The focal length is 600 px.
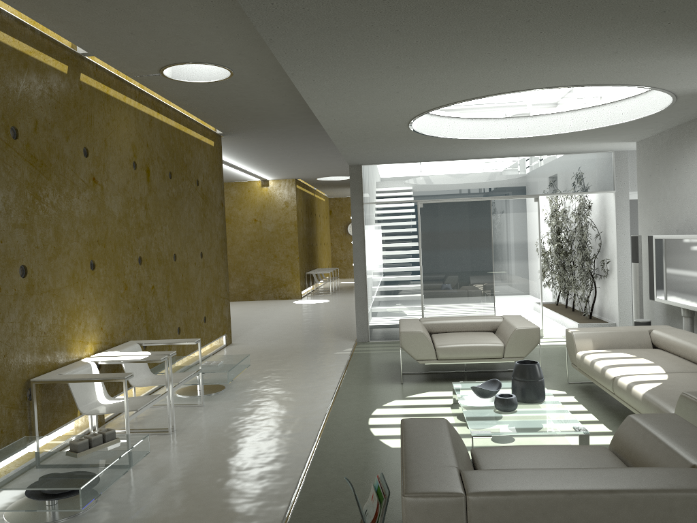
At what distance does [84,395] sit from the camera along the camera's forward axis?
15.3 ft

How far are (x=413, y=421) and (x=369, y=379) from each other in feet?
11.5

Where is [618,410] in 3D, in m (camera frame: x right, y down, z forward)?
(2.33, 1.29, 5.22)

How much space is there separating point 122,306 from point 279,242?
1066 cm

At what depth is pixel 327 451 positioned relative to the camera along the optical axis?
178 inches

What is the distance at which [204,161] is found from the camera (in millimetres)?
8664

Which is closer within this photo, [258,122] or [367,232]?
[258,122]

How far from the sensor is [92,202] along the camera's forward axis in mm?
5431

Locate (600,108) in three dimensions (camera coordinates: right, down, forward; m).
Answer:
(2.78, -1.69, 6.66)

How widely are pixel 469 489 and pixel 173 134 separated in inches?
246

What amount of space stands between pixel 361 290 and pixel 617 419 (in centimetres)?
479

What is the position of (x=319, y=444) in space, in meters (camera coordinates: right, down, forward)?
(-0.22, 1.42, 4.68)

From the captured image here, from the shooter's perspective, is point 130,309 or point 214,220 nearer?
point 130,309

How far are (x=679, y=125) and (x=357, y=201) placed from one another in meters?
4.36

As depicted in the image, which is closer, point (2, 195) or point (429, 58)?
point (429, 58)

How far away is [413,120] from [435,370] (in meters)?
2.96

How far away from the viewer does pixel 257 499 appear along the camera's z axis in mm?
3725

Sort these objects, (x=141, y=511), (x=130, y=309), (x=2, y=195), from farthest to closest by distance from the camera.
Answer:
(x=130, y=309) → (x=2, y=195) → (x=141, y=511)

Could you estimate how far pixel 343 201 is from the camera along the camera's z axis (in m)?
24.3

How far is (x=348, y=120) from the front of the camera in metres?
5.73

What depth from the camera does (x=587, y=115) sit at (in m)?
6.78

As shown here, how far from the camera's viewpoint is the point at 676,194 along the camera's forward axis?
6.92 m

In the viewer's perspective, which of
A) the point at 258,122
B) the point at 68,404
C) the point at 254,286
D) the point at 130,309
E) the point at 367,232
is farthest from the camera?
the point at 254,286
